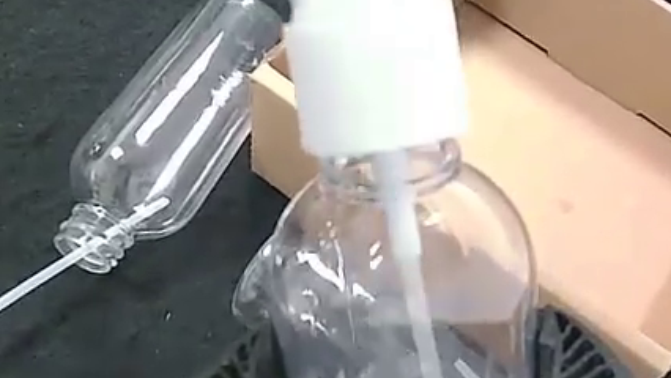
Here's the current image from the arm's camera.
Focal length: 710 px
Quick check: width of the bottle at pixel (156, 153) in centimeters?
4.1 cm

